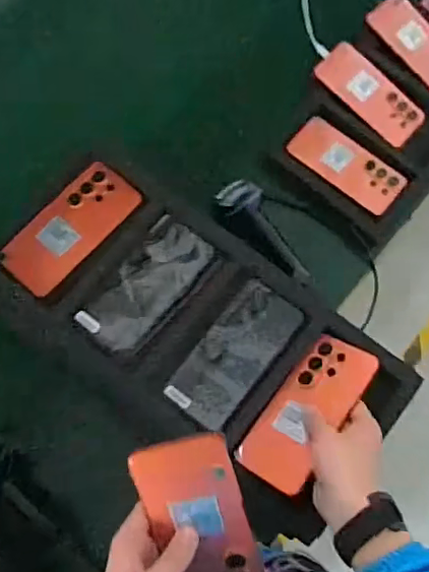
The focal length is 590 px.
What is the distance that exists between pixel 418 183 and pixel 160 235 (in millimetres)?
413

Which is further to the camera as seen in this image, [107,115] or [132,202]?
[107,115]

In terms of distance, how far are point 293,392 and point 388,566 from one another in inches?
8.38

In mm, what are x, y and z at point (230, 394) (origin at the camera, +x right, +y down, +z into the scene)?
(17, 121, 648)

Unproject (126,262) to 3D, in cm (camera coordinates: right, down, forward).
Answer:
(-10.4, -2.8, 68.9)

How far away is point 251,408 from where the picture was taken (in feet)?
2.094

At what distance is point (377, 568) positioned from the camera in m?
0.464

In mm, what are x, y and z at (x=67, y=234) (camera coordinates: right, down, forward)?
(-176, -62, 702)

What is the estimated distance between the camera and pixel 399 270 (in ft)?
5.874

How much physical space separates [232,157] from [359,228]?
0.733 ft

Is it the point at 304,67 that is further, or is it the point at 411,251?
the point at 411,251

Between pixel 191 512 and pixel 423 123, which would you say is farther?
pixel 423 123

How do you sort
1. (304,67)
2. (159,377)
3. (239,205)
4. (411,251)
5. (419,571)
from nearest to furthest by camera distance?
(419,571) < (159,377) < (239,205) < (304,67) < (411,251)

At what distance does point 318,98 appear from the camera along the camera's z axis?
3.009ft

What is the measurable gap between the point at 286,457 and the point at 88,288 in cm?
29.5

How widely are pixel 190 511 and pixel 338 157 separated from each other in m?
0.602

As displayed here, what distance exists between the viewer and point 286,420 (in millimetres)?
619

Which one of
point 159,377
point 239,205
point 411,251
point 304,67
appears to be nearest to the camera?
point 159,377

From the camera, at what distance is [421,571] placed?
44.4 centimetres

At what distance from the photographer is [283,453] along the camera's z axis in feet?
1.961

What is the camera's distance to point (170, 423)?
2.116 ft

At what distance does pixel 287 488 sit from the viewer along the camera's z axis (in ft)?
1.879

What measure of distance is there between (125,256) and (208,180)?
0.271 meters
